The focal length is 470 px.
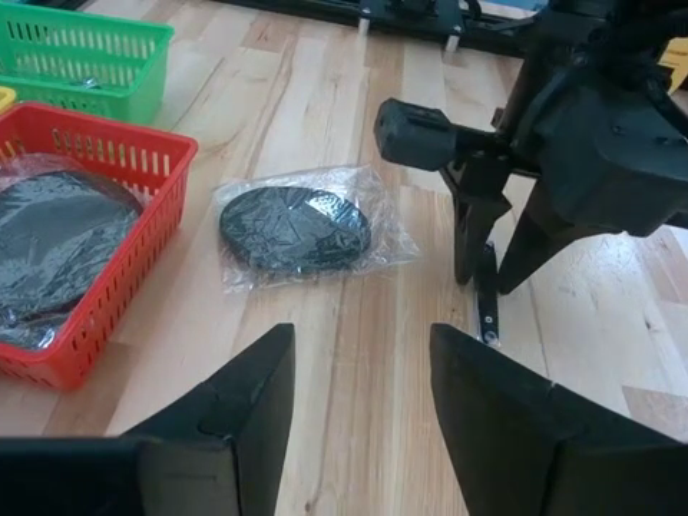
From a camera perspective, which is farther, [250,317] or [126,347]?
[250,317]

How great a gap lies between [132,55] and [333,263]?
9.93 inches

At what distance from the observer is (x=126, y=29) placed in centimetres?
36.3

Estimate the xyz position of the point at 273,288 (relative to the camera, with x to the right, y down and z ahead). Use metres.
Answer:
(-0.043, 0.018, 0.276)

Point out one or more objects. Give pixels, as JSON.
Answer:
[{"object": "clear packet", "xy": [297, 231]}]

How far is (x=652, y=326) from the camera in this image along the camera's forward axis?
30.3 cm

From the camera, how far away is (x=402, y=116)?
0.764 feet

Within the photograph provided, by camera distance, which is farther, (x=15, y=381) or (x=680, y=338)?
(x=680, y=338)

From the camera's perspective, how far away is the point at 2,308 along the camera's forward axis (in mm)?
209

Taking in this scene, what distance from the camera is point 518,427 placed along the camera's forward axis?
6.9 centimetres

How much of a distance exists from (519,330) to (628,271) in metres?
0.116

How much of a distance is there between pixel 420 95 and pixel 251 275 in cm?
29.1

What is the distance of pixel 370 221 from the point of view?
1.071ft

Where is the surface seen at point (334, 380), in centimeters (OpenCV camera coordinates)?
(-0.5, 6.4, 24.1)

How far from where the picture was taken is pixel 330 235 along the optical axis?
0.299 metres

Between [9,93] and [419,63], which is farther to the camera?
[419,63]

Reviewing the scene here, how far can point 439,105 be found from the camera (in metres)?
0.463

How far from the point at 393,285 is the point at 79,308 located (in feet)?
0.577
